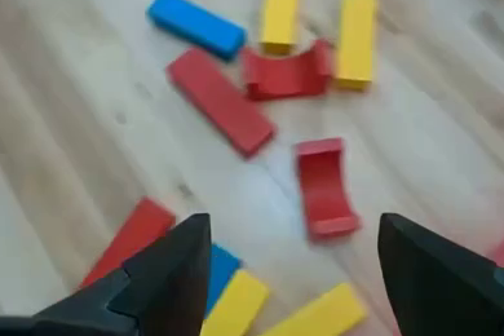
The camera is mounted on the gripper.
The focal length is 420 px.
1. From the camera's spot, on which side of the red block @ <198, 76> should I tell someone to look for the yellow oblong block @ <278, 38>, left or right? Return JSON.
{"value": "right"}
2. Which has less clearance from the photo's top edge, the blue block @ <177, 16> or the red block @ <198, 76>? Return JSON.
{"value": "the blue block"}
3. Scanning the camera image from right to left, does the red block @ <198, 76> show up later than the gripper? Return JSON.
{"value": "yes"}
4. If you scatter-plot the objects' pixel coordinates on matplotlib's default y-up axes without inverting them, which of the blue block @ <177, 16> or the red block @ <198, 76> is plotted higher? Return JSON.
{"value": "the red block"}
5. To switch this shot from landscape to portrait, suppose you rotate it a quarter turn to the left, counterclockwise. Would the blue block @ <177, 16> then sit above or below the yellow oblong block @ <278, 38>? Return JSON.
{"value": "below"}
